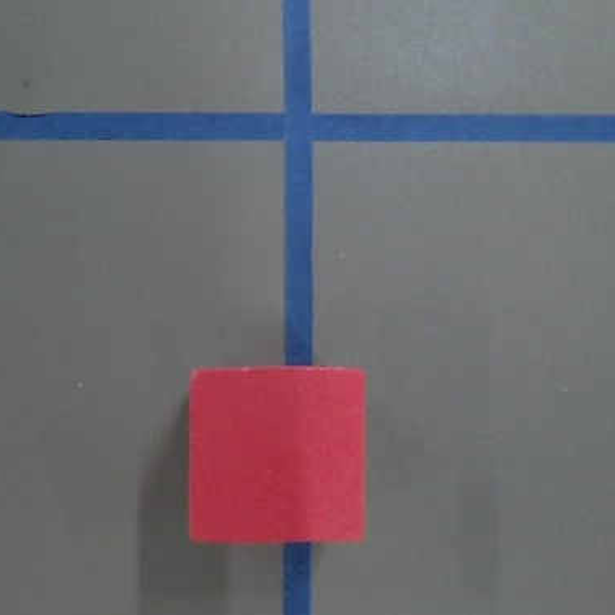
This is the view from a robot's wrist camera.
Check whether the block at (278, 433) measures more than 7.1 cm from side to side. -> No.
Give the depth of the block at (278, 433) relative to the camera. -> Somewhere near 8.4 in.
